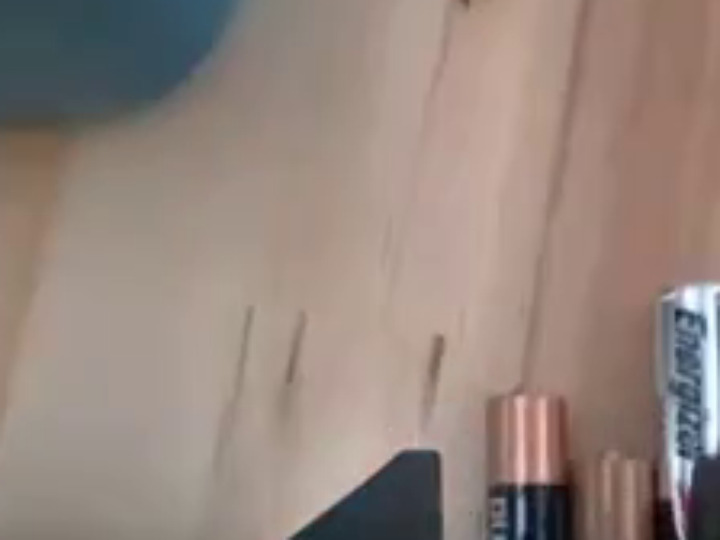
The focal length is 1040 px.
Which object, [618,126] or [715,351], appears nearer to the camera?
[715,351]

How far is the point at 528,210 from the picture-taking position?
0.19 m

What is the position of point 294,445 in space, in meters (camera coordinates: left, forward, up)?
(0.011, 0.191, -0.032)

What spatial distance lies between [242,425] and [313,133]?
0.189ft

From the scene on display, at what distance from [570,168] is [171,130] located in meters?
0.08

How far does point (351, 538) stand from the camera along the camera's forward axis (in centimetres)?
8.2

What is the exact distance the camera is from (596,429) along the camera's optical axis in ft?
0.59

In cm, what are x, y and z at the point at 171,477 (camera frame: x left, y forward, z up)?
(3.4, 19.5, -3.8)

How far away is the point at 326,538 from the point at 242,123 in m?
0.14

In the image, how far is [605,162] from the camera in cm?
19.1

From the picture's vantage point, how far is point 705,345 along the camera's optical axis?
167 mm

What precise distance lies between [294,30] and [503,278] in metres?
0.07

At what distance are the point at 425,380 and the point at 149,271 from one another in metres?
0.06

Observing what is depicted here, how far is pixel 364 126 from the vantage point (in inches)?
8.02

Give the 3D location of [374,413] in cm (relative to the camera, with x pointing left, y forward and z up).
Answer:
(-0.3, 18.9, -2.6)

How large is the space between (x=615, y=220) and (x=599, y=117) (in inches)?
0.80

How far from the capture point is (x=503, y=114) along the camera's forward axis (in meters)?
0.20

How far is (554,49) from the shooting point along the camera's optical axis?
199 millimetres

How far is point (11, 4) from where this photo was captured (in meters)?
0.15
